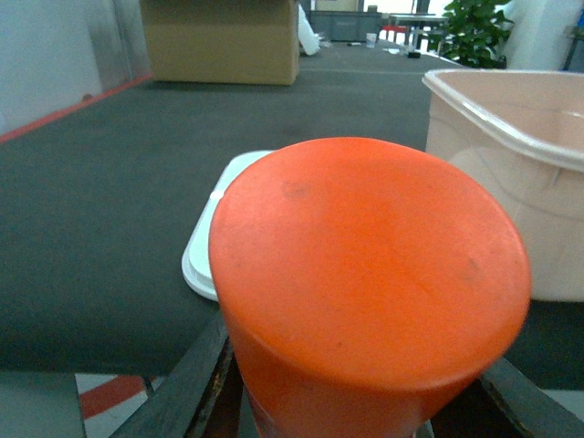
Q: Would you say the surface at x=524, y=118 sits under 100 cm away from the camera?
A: Yes.
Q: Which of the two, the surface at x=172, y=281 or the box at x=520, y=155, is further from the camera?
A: Probably the surface at x=172, y=281.
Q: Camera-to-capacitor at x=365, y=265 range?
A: Its depth is about 5.8 cm.
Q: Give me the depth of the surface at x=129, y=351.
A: Close to 29.5 cm.
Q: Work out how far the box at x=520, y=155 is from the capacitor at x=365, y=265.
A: I get 26.2 cm.
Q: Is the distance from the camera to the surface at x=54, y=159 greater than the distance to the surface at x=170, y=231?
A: Yes.
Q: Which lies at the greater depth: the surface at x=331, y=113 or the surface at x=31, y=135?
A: The surface at x=331, y=113, I'd say.
